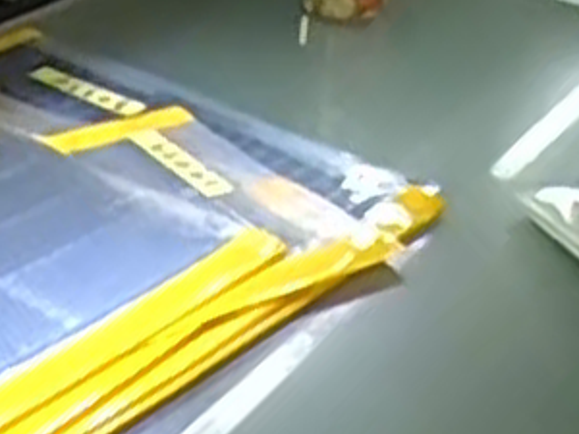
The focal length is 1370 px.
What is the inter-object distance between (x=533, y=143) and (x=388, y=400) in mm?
588

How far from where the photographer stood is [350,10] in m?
1.178

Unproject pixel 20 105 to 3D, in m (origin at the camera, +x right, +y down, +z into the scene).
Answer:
(-0.194, -0.080, 0.981)

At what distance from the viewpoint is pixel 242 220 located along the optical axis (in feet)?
2.802

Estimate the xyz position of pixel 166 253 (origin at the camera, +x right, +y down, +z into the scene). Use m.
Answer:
(-0.073, 0.022, 0.812)

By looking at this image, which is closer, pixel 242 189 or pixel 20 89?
pixel 242 189

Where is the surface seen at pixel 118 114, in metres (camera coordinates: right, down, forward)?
(-0.124, -0.074, 0.989)

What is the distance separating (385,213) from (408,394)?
0.121 meters

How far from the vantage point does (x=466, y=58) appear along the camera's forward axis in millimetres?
1417

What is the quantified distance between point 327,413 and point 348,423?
0.016 metres

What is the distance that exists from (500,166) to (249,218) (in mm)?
677

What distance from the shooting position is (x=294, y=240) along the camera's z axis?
33.18 inches

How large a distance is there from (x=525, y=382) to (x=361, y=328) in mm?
113

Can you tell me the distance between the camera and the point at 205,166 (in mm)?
930

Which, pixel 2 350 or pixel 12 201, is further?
pixel 12 201

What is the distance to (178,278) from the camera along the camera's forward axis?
765mm

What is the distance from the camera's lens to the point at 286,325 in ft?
2.542

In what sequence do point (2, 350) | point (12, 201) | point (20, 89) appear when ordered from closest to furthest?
point (2, 350) < point (12, 201) < point (20, 89)

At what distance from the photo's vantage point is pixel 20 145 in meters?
0.915

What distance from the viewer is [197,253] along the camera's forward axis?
0.815 meters

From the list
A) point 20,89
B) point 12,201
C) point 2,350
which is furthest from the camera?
point 20,89

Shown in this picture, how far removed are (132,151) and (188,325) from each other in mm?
230

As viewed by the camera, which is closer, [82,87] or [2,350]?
[2,350]
